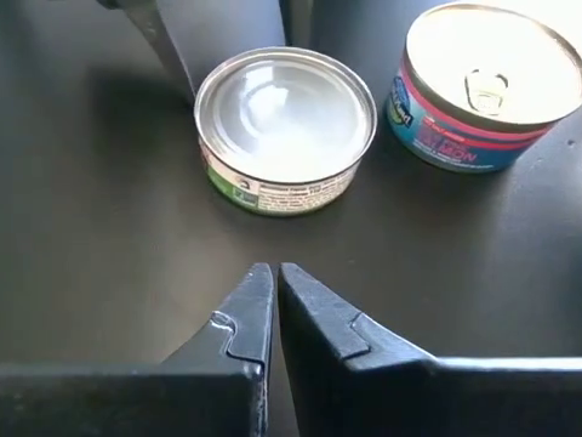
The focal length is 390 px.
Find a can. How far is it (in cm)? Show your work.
Position in the image: (285, 105)
Edge pixels: (200, 142), (376, 117)
Apparent size = √((376 - 200)² + (142 - 117)²) = 178 px
Actual size ≈ 8.3 cm
Distance from the camera = focal length · actual size / apparent size = 390 · 8.3 / 178 = 18.2 cm
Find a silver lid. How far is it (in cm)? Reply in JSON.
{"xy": [497, 64], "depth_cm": 19.0}
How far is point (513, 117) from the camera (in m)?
0.175
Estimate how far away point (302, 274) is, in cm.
9.6
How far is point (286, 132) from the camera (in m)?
0.183
